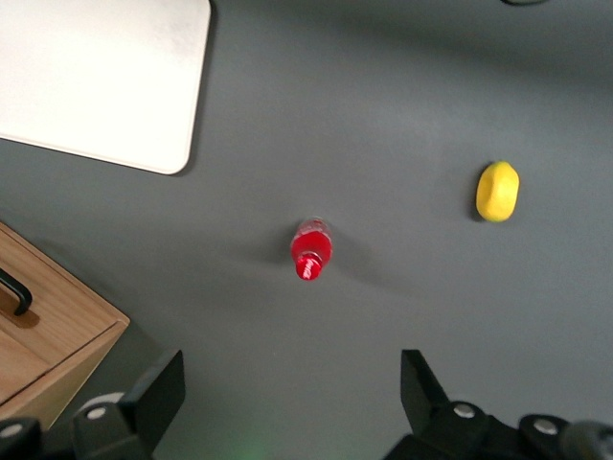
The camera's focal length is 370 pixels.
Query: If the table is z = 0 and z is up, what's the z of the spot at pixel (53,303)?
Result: 0.075 m
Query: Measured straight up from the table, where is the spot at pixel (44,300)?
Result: 0.083 m
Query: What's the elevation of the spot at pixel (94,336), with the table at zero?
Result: 0.079 m
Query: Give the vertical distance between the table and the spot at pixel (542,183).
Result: 0.000 m
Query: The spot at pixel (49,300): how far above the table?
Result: 0.078 m
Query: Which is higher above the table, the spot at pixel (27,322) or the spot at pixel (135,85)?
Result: the spot at pixel (27,322)
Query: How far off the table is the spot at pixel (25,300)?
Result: 0.132 m
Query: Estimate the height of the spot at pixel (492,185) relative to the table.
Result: 0.041 m
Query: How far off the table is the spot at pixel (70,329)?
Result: 0.097 m
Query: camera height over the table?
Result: 0.571 m
